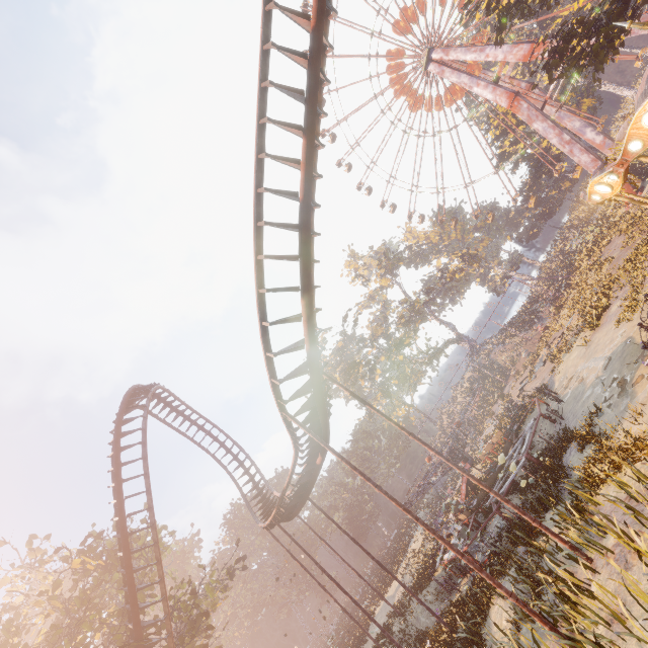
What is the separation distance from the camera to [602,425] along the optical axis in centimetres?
1294

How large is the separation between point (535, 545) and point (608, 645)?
6.09m

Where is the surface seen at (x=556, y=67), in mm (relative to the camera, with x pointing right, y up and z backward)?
(16316, 18022, -22750)

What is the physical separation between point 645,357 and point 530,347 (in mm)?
32950

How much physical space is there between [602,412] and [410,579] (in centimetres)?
2296

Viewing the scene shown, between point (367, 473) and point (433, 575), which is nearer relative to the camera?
point (433, 575)

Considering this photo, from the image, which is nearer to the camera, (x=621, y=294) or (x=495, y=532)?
(x=495, y=532)

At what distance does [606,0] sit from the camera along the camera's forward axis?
21672 millimetres

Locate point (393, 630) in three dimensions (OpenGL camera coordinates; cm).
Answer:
(441, -1948, -2061)

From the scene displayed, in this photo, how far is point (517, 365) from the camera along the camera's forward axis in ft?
143

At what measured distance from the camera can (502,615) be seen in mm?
11938

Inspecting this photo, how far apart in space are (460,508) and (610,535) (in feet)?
54.3

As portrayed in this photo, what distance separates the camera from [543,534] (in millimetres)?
11438

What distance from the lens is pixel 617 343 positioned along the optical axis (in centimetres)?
1631

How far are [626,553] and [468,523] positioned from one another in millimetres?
14356

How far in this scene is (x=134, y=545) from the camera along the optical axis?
23.5m

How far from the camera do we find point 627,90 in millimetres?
65250

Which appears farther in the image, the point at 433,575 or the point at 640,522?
the point at 433,575

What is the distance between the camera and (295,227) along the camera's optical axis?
947cm

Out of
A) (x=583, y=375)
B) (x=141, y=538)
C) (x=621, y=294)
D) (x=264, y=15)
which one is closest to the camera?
(x=264, y=15)

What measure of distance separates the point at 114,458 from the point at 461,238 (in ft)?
258

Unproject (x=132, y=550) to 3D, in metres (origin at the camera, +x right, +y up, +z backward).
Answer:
(-10.14, -11.96, -17.12)

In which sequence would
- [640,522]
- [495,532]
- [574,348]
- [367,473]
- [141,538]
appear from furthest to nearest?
[367,473], [141,538], [574,348], [495,532], [640,522]
